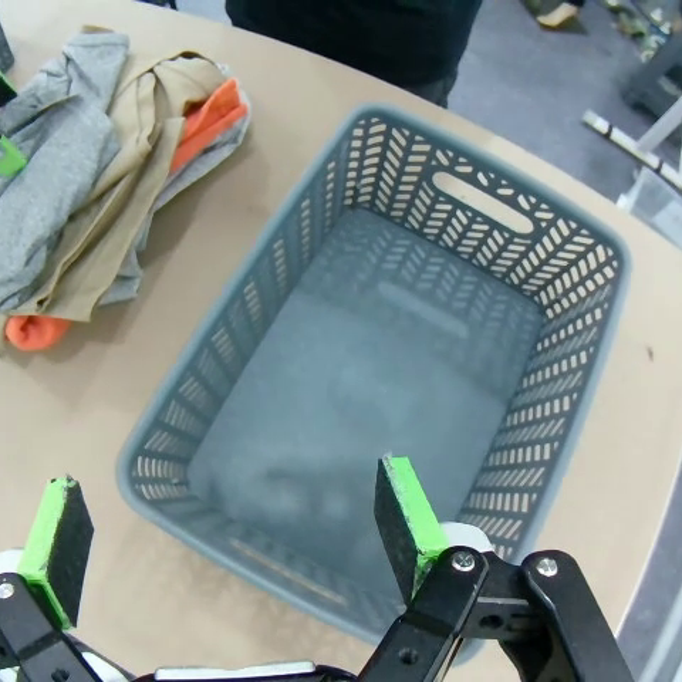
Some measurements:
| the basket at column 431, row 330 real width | 22.1 centimeters |
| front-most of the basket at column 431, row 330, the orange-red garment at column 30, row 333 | the orange-red garment |
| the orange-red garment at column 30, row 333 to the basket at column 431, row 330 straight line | 31.2 centimeters |
